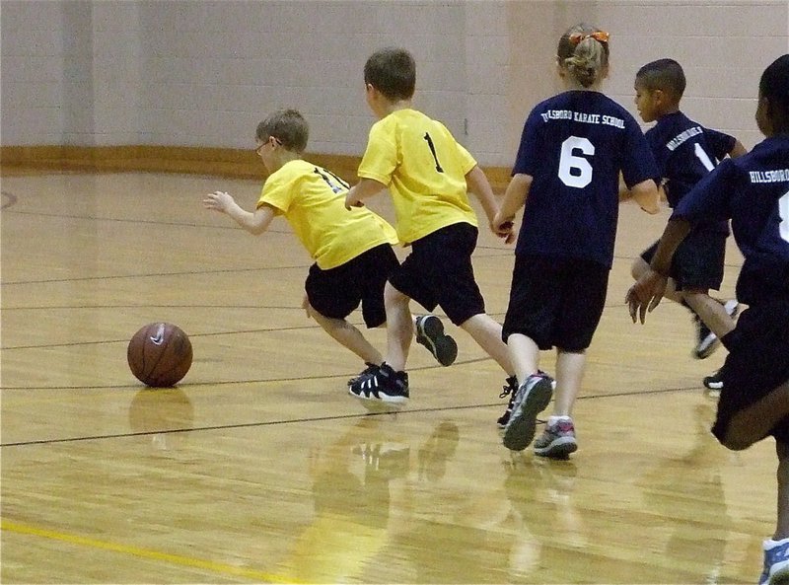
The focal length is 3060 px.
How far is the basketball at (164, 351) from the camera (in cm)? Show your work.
Edge pixels: (126, 355), (193, 355)
Physical size ≈ 27.4 cm
Size in the image = 193 - 126 = 67 px
Depth = focal length × physical size / size in the image = 3060 × 27.4 / 67 = 1251.4 cm
